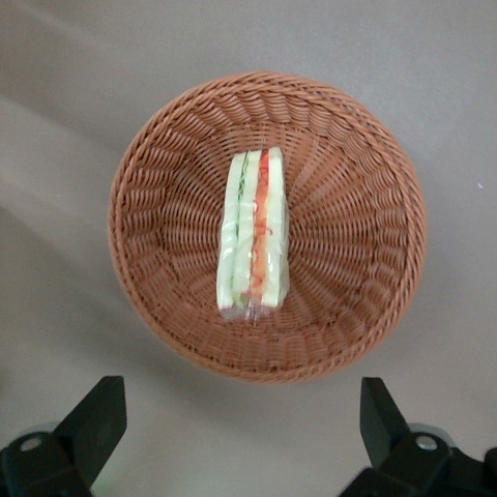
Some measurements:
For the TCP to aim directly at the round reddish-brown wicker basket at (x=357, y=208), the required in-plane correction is nine centimetres to the right and six centimetres up.
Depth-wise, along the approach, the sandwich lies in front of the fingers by seventeen centimetres.
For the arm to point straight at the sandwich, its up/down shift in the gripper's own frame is four centimetres up.
